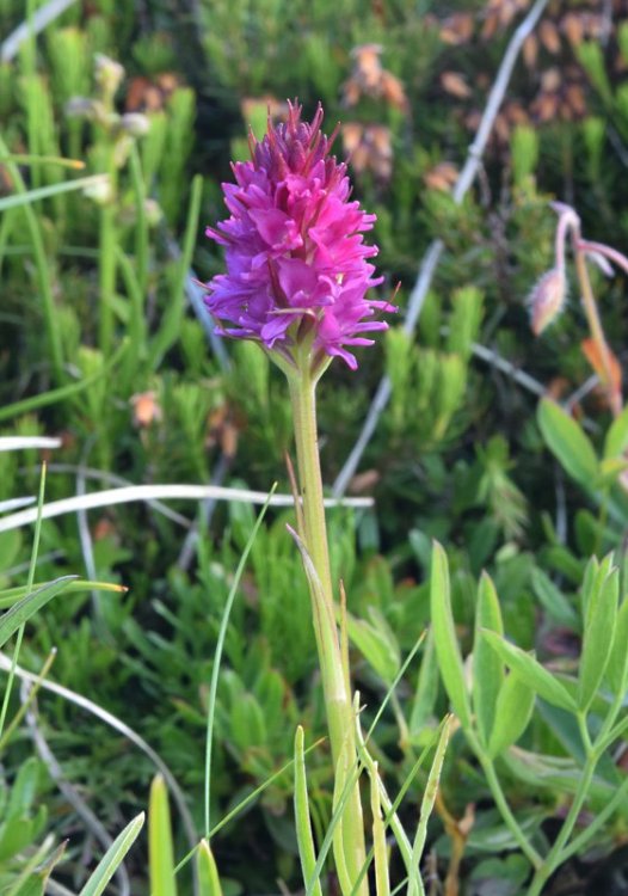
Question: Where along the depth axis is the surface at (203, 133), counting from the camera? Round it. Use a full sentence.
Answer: The surface at (203, 133) lies at roughly 37 centimetres from the camera.

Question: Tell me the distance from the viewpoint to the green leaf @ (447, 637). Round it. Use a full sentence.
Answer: Relative to the camera, the green leaf @ (447, 637) sits at a depth of 20 centimetres.

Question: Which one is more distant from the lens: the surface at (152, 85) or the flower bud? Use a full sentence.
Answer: Out of the surface at (152, 85) and the flower bud, the one further from the camera is the surface at (152, 85).

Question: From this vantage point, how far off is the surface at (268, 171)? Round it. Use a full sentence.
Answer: In camera coordinates, the surface at (268, 171) has a depth of 17 centimetres.

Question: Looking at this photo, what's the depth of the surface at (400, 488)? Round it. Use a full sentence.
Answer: The camera sees the surface at (400, 488) at a depth of 29 centimetres.

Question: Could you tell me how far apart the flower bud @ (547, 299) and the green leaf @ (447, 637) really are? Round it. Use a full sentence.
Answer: As the crow flies, the flower bud @ (547, 299) to the green leaf @ (447, 637) is 7 centimetres.

